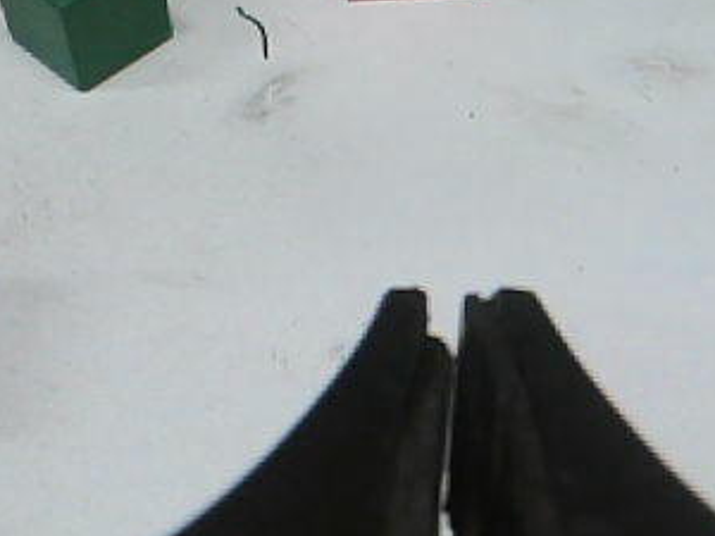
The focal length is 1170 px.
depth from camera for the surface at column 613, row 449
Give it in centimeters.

8.5 centimeters.

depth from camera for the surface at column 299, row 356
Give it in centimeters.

42.2 centimeters.

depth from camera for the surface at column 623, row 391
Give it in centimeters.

41.3 centimeters.

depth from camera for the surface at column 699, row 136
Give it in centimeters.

47.9 centimeters.

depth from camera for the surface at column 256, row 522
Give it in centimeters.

7.3 centimeters.

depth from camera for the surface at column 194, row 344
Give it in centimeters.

42.5 centimeters.

